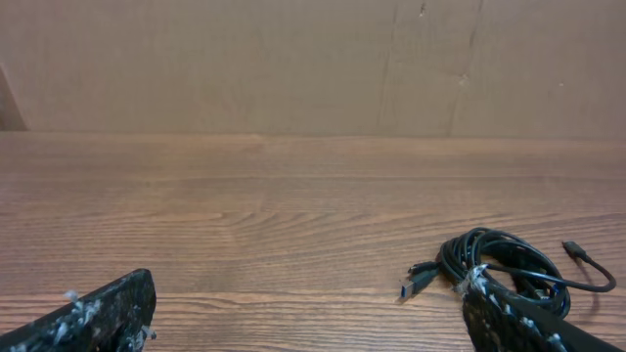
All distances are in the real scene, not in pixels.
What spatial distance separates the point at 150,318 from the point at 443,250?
303 mm

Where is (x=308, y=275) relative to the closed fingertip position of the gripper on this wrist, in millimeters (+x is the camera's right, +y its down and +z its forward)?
(-4, 65, 223)

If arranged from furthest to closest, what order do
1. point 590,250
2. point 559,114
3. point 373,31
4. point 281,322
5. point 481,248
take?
point 559,114 > point 373,31 > point 590,250 > point 481,248 > point 281,322

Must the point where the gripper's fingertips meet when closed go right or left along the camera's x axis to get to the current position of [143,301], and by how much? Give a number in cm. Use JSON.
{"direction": "left", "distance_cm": 4.7}

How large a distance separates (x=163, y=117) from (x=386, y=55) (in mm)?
424

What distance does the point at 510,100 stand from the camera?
1.991ft

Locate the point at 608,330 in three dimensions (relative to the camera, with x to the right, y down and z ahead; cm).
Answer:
(25.7, 13.4, 27.5)

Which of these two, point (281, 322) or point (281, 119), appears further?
point (281, 119)

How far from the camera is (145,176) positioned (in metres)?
0.470

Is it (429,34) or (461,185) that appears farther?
(429,34)

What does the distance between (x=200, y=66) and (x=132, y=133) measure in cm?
18.9

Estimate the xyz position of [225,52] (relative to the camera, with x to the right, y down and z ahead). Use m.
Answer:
(-0.152, -0.214, 0.543)

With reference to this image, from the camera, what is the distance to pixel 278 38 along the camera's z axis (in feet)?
1.761

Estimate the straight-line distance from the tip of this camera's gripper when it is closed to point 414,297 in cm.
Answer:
23.7

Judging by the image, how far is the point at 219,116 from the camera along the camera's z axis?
59.8 cm

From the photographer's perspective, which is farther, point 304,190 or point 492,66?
point 492,66

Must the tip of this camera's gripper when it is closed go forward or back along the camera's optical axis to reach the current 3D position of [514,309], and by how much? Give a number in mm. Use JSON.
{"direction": "back", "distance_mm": 22}

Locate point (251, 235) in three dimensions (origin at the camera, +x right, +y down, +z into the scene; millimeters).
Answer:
(-72, 67, 366)

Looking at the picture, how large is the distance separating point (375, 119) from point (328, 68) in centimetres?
13.3

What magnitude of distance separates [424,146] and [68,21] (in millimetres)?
641

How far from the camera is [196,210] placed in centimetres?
40.3

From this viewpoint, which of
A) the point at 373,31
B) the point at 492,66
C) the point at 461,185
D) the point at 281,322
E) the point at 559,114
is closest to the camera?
the point at 281,322

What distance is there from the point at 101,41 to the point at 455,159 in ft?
2.080

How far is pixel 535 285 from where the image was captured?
0.956 feet

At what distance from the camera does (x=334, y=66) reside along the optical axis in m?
0.563

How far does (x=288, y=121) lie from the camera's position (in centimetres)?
60.8

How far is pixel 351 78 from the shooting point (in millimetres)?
575
